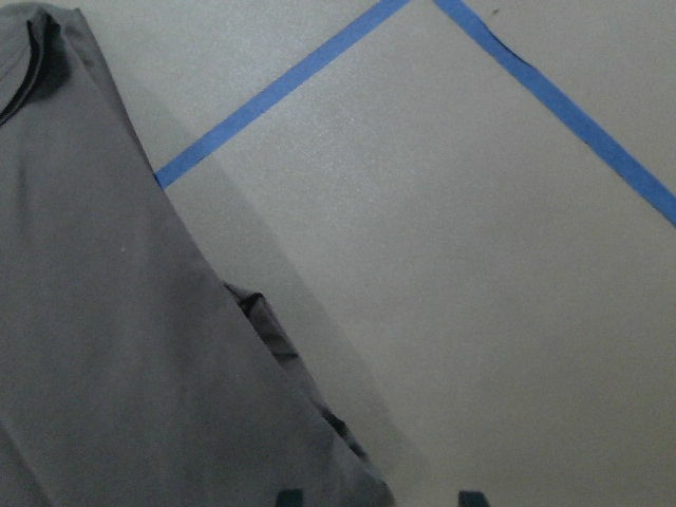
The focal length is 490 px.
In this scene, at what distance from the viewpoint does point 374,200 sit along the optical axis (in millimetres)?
216

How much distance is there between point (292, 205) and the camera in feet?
0.726

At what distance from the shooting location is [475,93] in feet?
0.730

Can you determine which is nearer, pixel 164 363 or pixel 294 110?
pixel 164 363

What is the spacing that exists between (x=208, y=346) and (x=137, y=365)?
3.2 centimetres

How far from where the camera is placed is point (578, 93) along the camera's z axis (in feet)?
0.707

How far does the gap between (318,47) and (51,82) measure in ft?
0.459

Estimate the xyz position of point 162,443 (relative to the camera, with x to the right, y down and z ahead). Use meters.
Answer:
(-0.072, 0.078, 0.198)

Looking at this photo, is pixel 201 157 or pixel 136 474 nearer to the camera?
pixel 136 474

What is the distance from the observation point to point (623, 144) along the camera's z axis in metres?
0.207

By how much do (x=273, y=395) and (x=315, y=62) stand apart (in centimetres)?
15.7

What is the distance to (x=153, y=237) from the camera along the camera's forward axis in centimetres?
22.2

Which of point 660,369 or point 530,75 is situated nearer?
point 660,369

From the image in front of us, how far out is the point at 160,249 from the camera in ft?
0.722

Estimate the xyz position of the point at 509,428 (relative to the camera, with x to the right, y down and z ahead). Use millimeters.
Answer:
(64, 67, 185)

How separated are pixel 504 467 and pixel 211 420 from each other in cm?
11.5

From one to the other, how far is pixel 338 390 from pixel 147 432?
3.17 inches

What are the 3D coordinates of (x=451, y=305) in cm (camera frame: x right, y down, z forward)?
(4.6, 2.2, 20.0)

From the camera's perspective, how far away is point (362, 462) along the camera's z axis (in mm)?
188

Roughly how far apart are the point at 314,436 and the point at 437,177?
0.120 metres

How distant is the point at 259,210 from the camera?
0.223 metres
